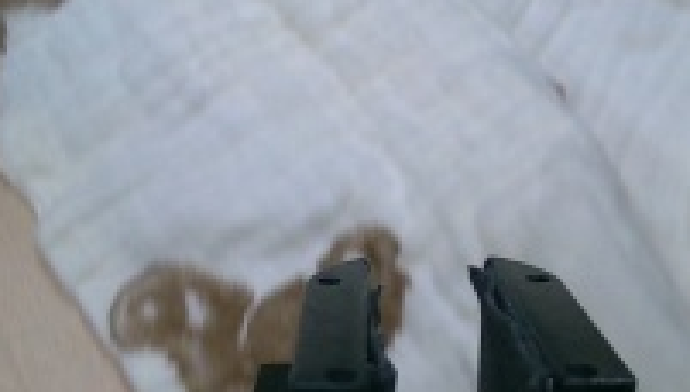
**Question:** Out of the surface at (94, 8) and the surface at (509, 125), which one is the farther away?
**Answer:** surface at (94, 8)

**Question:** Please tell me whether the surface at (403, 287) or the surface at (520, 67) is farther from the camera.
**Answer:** surface at (520, 67)

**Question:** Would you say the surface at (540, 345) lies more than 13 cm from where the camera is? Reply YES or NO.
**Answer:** NO

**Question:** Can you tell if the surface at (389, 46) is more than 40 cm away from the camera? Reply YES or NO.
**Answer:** NO

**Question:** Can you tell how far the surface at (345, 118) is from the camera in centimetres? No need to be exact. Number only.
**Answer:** 19

